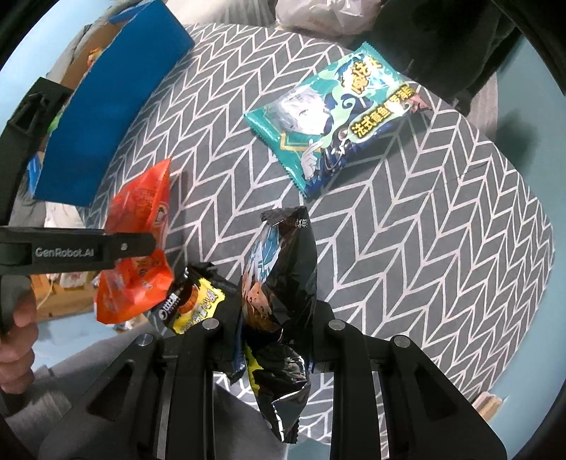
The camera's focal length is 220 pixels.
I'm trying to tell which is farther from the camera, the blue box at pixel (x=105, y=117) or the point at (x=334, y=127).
The blue box at pixel (x=105, y=117)

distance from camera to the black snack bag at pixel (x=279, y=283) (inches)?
3.1 inches

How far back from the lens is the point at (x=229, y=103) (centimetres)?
19.5 centimetres

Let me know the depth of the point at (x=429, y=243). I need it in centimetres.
14.7 centimetres

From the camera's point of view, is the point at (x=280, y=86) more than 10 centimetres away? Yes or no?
Yes

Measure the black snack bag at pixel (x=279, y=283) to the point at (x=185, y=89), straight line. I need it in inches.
10.1 inches

